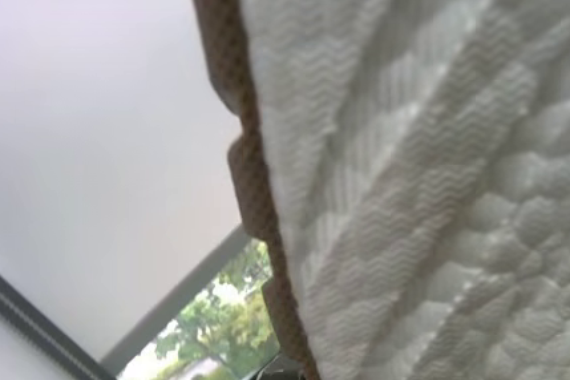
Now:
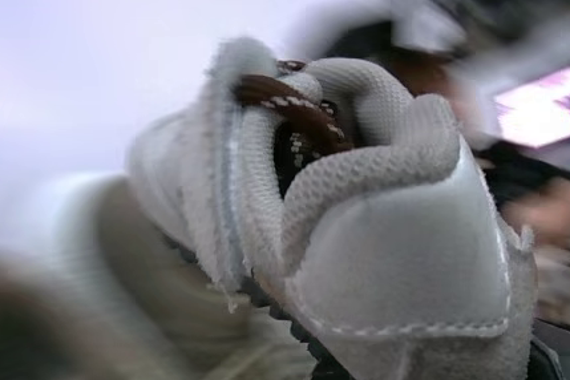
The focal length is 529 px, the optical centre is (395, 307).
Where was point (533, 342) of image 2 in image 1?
on the gripper
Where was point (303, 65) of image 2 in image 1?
moved
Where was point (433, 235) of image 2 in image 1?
moved
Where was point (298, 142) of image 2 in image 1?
moved
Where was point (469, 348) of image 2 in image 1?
moved
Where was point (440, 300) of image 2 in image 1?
moved
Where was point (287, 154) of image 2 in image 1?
moved
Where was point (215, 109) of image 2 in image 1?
moved
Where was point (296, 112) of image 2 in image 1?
moved
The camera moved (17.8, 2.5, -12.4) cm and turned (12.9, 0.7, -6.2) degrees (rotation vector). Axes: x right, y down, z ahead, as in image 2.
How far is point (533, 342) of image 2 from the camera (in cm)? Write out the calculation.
Match in image 1: it moves with the camera, so can't triangulate
Estimated depth: about 7.7 cm
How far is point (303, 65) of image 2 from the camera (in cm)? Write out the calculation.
Match in image 1: it moved, so can't triangulate
Estimated depth: about 8.4 cm
